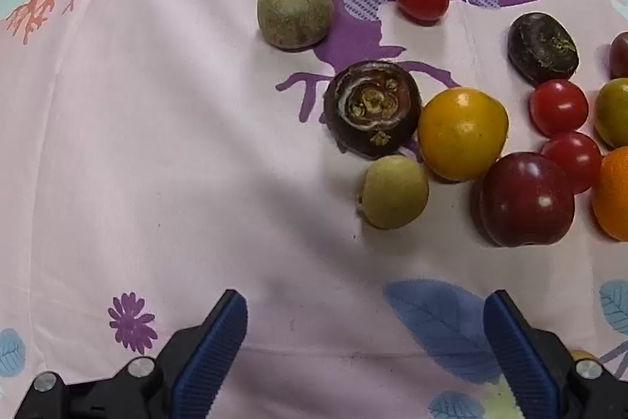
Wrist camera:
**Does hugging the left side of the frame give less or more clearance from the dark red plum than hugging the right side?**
more

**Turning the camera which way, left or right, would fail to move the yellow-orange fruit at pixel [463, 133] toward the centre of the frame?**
left

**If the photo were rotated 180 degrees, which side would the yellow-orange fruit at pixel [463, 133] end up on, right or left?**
left

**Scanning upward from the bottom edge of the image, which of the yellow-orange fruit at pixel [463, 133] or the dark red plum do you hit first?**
the dark red plum

